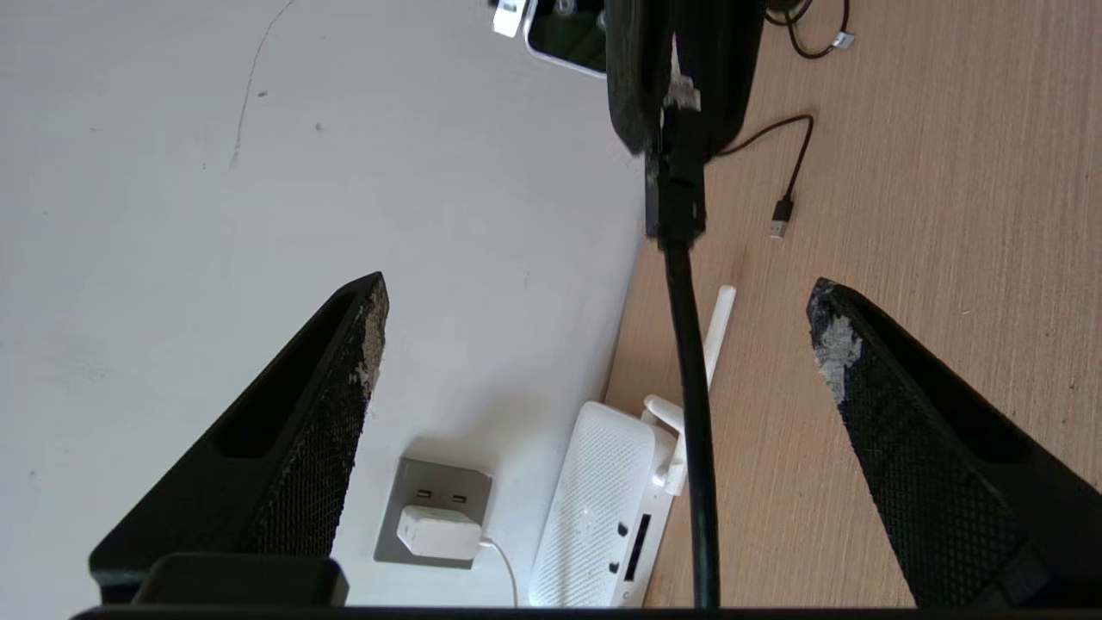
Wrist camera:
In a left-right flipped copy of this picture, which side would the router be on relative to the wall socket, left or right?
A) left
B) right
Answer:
A
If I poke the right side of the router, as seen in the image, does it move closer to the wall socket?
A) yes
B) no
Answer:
A
